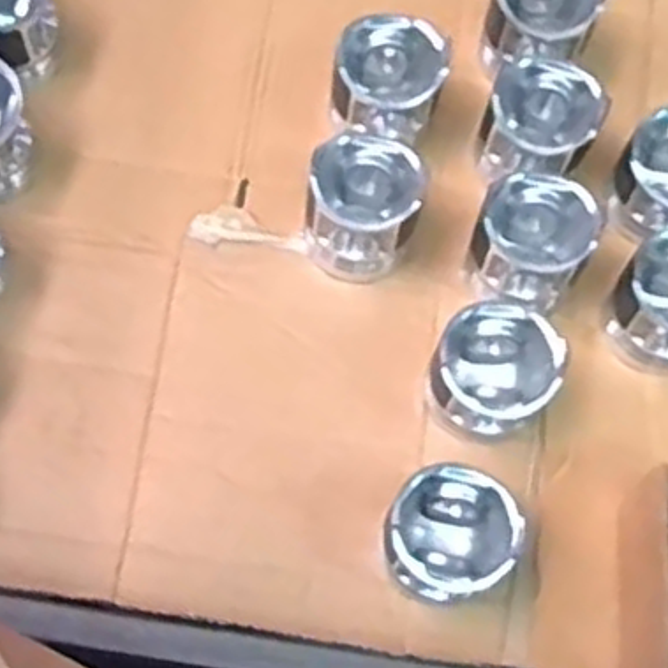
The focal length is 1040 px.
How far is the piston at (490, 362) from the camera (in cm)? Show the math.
Opposite edges: (429, 366), (567, 366)
Real span ~ 9.7 cm
Span in the image = 567 - 429 = 138 px
Distance = focal length * real span / span in the image = 1040 * 9.7 / 138 = 73.1 cm
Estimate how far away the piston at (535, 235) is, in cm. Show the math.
Opposite edges: (562, 177), (518, 302)
Real span ~ 9.8 cm
Span in the image = sqrt((562 - 518)**2 + (302 - 177)**2) = 133 px
Distance = focal length * real span / span in the image = 1040 * 9.8 / 133 = 76.6 cm
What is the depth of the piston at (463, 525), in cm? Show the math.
Opposite edges: (383, 533), (526, 533)
Real span ~ 9.6 cm
Span in the image = 526 - 383 = 143 px
Distance = focal length * real span / span in the image = 1040 * 9.6 / 143 = 69.8 cm
